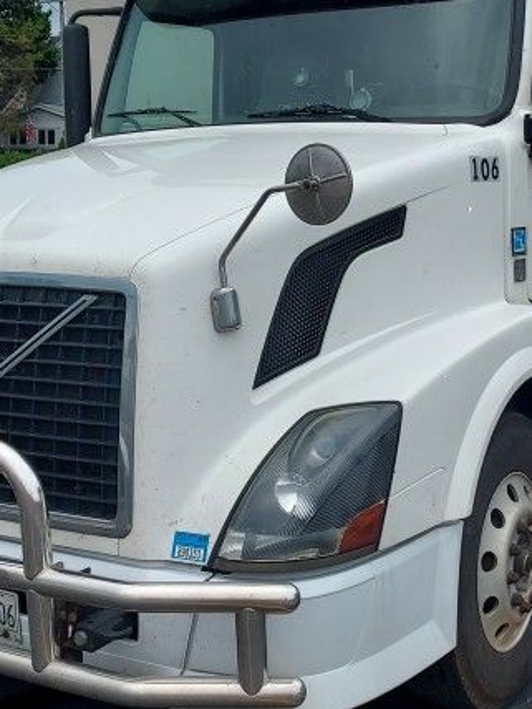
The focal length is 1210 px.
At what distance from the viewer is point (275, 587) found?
3020 mm

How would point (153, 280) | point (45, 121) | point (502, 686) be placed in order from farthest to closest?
point (45, 121)
point (502, 686)
point (153, 280)

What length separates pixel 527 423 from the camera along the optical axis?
165 inches

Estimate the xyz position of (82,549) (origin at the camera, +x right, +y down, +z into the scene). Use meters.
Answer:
(-0.51, 0.54, 3.45)

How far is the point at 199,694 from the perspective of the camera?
10.2 feet

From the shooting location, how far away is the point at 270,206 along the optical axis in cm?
348

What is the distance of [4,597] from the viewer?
3470 millimetres

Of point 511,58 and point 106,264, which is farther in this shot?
point 511,58

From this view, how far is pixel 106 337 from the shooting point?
11.1 ft

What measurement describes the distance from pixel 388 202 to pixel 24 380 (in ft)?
3.98

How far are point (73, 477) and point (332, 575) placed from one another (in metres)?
0.78

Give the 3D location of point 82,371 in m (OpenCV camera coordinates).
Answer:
(-0.51, 0.04, 3.43)

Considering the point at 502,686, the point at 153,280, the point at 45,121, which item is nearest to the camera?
the point at 153,280

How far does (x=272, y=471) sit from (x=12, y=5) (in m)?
59.2

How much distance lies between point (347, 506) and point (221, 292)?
667 millimetres

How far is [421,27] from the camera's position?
4.36 m

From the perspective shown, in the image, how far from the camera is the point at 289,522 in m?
3.22

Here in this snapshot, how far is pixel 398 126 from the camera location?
419cm

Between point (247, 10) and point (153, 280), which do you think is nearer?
point (153, 280)

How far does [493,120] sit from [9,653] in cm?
235

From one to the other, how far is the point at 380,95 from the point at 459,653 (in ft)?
6.43

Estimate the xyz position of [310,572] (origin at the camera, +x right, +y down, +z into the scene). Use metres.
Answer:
(0.12, 0.56, 3.23)

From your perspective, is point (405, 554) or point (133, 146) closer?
point (405, 554)
